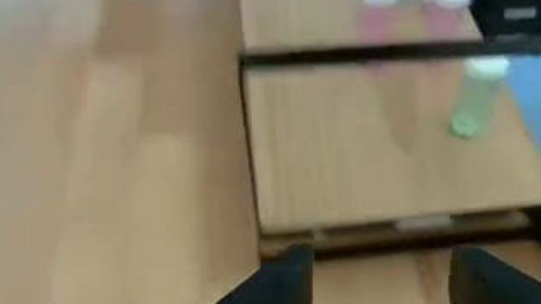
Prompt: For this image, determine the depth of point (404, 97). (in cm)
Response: 40.2 centimetres

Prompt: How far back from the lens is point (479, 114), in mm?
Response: 361 millimetres

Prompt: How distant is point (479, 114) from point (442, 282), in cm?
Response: 11.7 centimetres

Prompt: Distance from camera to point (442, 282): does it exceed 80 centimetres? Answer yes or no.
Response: no

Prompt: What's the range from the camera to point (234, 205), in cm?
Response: 39.8 centimetres

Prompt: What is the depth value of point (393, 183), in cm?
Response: 34.8 centimetres

